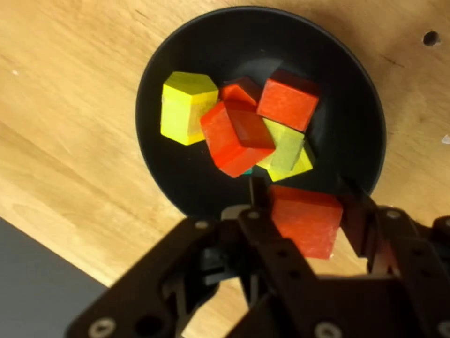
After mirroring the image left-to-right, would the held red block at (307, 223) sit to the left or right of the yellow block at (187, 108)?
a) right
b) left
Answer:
b)
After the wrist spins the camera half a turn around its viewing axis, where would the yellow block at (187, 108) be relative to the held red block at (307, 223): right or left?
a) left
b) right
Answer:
b)
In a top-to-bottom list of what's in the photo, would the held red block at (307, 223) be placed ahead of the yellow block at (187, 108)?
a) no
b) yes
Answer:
a)
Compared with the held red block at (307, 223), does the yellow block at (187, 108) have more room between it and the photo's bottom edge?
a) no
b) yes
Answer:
b)
